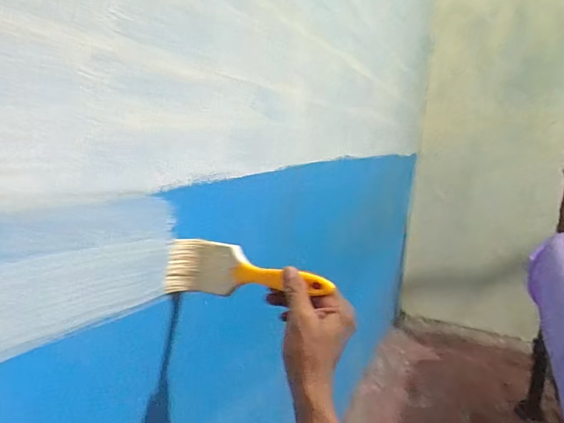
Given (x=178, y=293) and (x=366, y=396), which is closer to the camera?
(x=178, y=293)

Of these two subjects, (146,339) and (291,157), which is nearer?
(146,339)

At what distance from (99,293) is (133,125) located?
6.75 inches

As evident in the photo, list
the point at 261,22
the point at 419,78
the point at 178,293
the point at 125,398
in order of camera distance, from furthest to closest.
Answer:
1. the point at 419,78
2. the point at 261,22
3. the point at 178,293
4. the point at 125,398

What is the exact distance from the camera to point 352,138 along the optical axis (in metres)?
1.198

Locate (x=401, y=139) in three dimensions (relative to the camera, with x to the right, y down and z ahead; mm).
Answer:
(500, -299, 1849)

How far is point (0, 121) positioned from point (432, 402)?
1.630m

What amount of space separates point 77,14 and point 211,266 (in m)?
0.291

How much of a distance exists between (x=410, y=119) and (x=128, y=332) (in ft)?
5.458

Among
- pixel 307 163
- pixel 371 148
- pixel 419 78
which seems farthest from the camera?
pixel 419 78

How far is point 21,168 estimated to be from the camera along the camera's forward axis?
348 millimetres

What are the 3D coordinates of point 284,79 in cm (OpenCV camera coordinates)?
(0.4, -22.0, 73.8)

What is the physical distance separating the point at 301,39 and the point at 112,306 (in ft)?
1.810

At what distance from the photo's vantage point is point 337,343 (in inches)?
17.26

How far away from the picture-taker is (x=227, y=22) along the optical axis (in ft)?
1.886

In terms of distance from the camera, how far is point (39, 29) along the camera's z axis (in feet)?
1.124

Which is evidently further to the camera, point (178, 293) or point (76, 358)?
point (178, 293)

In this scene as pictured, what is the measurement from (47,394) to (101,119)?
0.830 ft

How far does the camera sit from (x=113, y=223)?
441 mm

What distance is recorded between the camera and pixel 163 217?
0.515m

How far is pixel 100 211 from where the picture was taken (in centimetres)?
42.6

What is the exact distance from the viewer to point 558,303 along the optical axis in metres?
1.052

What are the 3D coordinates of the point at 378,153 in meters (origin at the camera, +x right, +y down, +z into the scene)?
(0.316, -0.190, 1.447)
